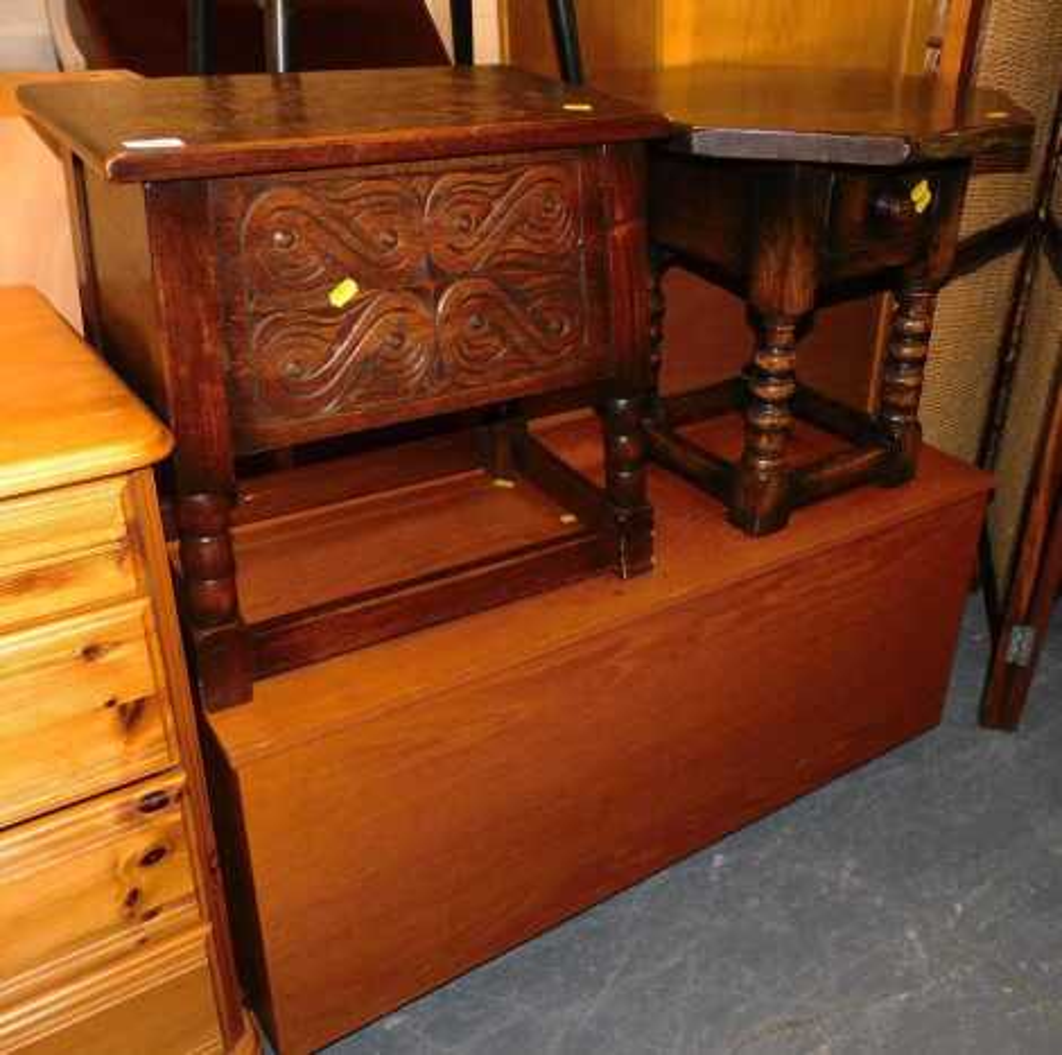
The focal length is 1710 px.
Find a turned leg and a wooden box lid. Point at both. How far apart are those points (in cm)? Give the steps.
Turned leg: at (767, 432), depth ≈ 162.1 cm
Wooden box lid: at (321, 120), depth ≈ 127.9 cm
Gap in the image plane ≈ 43.7 cm
Depth gap = 162.1 − 127.9 = 34.2 cm
Total distance = √(gap in the image plane² + depth gap²) = √(43.7² + 34.2²) = 55.5 cm
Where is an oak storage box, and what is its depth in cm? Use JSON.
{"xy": [364, 335], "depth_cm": 130.8}
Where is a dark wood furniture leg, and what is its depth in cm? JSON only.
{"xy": [202, 439], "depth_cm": 126.2}
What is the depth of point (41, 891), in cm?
129.0
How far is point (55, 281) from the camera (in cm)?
156.5
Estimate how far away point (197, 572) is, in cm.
132.3
